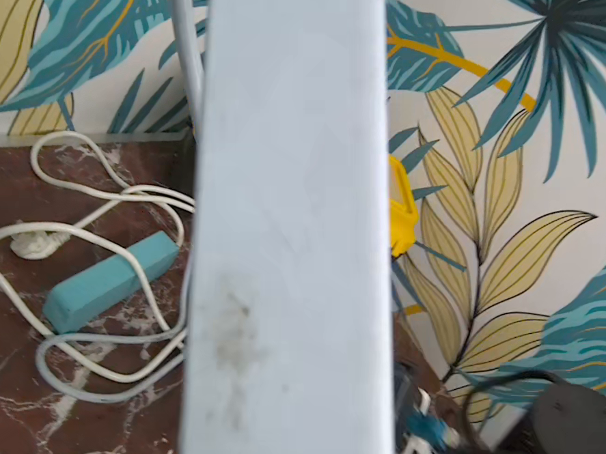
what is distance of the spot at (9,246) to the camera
It's 0.475 m away.
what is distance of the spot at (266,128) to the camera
It's 0.065 m away.
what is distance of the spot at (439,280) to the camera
It's 0.824 m away.
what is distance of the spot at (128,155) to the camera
It's 0.665 m away.
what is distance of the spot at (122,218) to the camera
It's 0.591 m away.
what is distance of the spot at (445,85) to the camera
It's 0.773 m away.
